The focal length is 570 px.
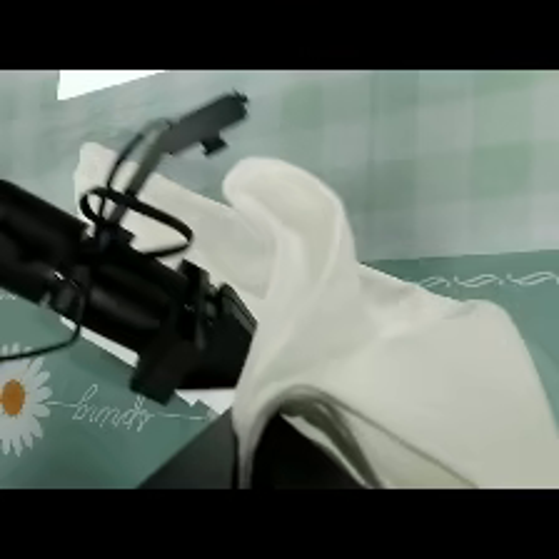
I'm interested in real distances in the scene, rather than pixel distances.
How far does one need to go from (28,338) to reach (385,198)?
1.350 ft

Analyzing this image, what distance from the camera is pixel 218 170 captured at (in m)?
0.531

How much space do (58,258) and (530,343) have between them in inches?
12.13

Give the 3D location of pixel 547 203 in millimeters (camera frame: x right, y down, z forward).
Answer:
(207, -73, 390)

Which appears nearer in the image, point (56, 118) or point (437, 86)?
point (437, 86)

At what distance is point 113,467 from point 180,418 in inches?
3.64

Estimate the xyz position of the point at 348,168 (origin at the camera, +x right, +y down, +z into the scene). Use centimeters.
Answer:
(8.6, -11.6, 46.6)

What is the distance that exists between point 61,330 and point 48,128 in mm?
235

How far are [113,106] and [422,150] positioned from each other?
33.6 centimetres

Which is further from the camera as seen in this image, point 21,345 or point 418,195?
point 21,345

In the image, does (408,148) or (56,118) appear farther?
(56,118)

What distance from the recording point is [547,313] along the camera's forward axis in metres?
0.380

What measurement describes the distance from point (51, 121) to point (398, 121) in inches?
15.82

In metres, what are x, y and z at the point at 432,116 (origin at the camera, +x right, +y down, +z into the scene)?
(0.145, -0.149, 0.437)

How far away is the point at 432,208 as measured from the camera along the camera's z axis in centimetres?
42.8

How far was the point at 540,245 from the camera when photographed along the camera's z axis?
389mm

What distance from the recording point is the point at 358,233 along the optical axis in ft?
1.491

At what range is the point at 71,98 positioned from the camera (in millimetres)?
642

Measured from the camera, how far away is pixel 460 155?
0.424m

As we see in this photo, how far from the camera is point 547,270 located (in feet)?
1.261

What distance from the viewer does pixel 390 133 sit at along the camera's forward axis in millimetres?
452
